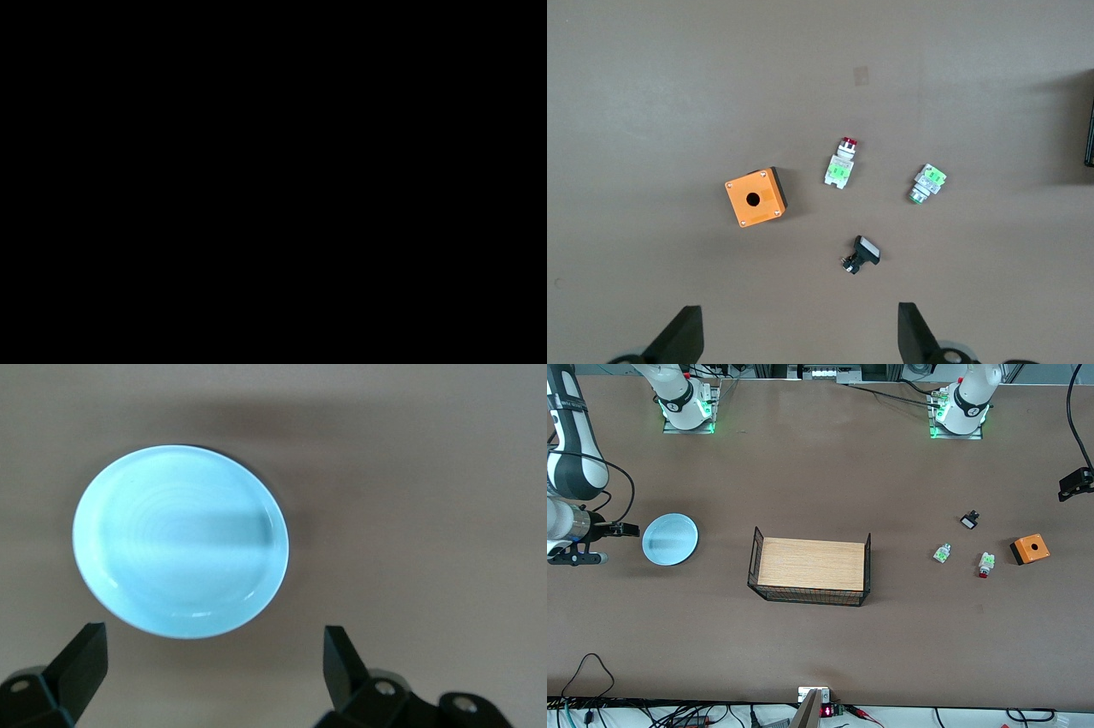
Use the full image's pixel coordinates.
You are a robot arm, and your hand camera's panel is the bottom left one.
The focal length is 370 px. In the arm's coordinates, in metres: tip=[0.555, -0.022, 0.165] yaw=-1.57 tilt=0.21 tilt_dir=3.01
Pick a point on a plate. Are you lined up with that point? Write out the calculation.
Plate: pixel (181, 541)
Spot straight below the gripper: (233, 507)
Error right in the image ≈ -0.048 m
Error up in the image ≈ -0.033 m
Image right, in the arm's axes = (cos(yaw), sin(yaw)) = (cos(-1.57), sin(-1.57)) = (0.001, -1.000)
Image up, in the arm's axes = (-sin(yaw), cos(yaw)) = (1.000, 0.001)
Move = error right × image right + error up × image up = -0.048 × (0.001, -1.000) + (-0.033) × (1.000, 0.001) = (-0.033, 0.048) m
New position = tip + move = (0.555, -0.022) + (-0.033, 0.048) = (0.522, 0.026) m
Length of the move = √((-0.033)² + 0.048²) = 0.058 m
Lined up (within 0.02 m)? 0.058 ≥ 0.02, so no
